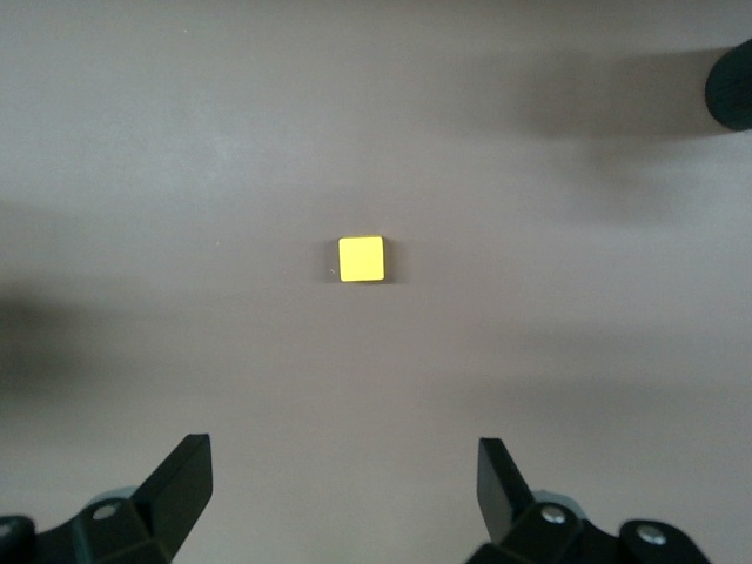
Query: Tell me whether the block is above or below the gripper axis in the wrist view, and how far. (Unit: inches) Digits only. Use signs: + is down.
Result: -2.1
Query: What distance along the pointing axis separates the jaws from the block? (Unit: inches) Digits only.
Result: 14.3
